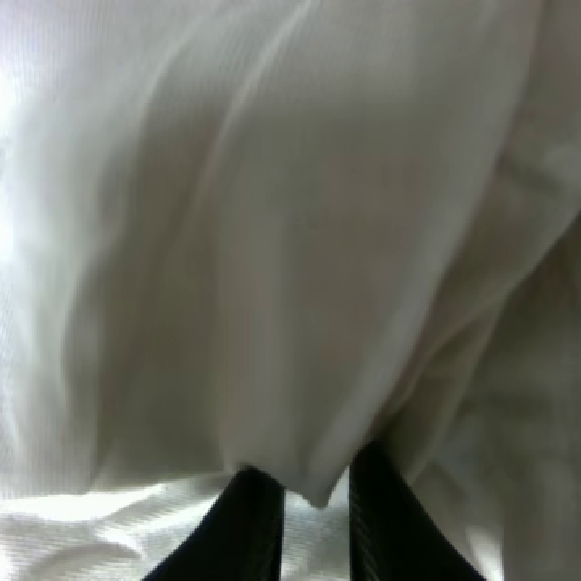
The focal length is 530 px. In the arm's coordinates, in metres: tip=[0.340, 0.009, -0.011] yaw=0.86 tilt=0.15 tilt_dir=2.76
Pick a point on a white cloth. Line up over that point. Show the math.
White cloth: pixel (372, 146)
Going straight down, the gripper lands at: (316, 480)
Error right in the image ≈ 0.007 m
Error up in the image ≈ 0.059 m
Image right, in the arm's axes = (cos(yaw), sin(yaw)) = (cos(0.86), sin(0.86)) = (0.652, 0.758)
Image up, in the arm's axes = (-sin(yaw), cos(yaw)) = (-0.758, 0.652)
Move = error right × image right + error up × image up = 0.007 × (0.652, 0.758) + 0.059 × (-0.758, 0.652) = (-0.040, 0.044) m
New position = tip + move = (0.340, 0.009) + (-0.040, 0.044) = (0.300, 0.053) m
Distance to move = √((-0.040)² + 0.044²) = 0.059 m
Lined up before the move (within 0.02 m)? 0.059 ≥ 0.02, so no
